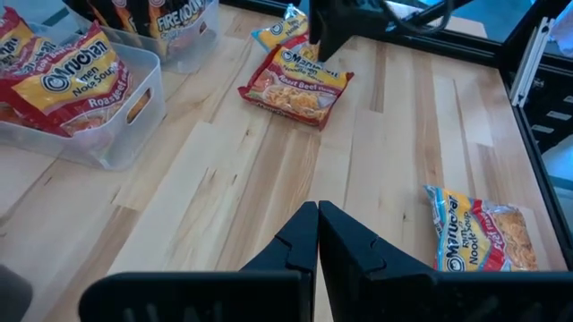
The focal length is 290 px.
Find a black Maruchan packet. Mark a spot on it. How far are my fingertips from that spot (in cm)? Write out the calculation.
Where the fingertips would meet: pixel (316, 214), depth ≈ 11.0 cm
Black Maruchan packet: pixel (164, 17), depth ≈ 42.2 cm
Forward = object depth − fingertip depth = 42.2 − 11.0 = 31.2 cm
Right of the fingertips ≈ -19.3 cm
Down from the fingertips ≈ -23.3 cm
Distance = √(forward² + right² + down²) = √(31.2² + (-19.3)² + (-23.3)²) = 43.5 cm
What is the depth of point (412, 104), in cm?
49.1
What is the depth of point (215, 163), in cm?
37.3
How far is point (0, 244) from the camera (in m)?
0.285
